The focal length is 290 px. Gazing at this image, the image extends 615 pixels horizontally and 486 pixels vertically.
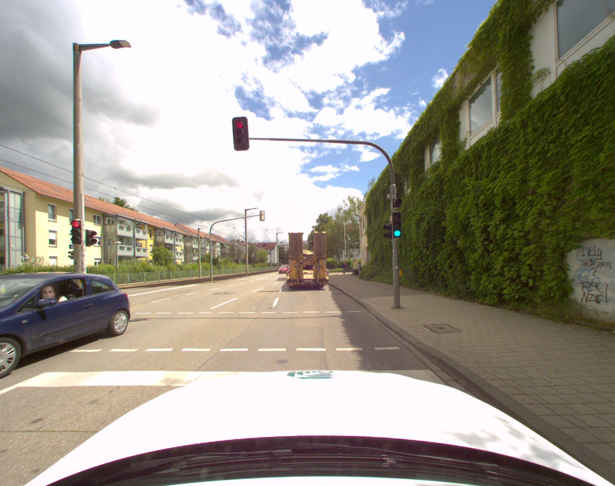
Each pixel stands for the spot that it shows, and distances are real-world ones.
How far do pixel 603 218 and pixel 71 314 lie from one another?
10.1m

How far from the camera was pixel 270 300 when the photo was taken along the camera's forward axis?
1249cm

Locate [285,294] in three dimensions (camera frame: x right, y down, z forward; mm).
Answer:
(-1158, 2748, 15159)

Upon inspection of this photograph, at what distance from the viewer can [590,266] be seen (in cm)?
579

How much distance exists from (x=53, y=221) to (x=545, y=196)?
39.1 meters

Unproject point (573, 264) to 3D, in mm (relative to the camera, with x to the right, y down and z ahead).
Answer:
(5775, 464, 6200)

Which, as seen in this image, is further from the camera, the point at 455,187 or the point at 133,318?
the point at 455,187

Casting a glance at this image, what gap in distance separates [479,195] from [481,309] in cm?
342

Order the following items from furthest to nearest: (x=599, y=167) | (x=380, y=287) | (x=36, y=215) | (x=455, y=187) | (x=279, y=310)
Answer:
(x=36, y=215) → (x=380, y=287) → (x=455, y=187) → (x=279, y=310) → (x=599, y=167)

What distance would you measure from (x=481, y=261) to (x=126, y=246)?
43300mm

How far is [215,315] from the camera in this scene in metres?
8.86

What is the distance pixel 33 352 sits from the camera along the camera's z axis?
4.32m

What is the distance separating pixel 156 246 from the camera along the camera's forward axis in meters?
49.2

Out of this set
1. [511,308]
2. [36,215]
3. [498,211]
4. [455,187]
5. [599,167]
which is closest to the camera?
[599,167]

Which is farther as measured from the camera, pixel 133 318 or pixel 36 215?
pixel 36 215

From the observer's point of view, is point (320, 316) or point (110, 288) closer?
point (110, 288)

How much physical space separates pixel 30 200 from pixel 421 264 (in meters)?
35.1

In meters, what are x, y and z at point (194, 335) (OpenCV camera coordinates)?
(-2.56, 2.07, 6.34)

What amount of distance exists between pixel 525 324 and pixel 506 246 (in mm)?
2470

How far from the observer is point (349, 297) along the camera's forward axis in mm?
13079

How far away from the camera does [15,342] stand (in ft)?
13.6

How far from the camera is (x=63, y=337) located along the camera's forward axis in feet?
16.1

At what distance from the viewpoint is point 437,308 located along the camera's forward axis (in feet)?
27.6
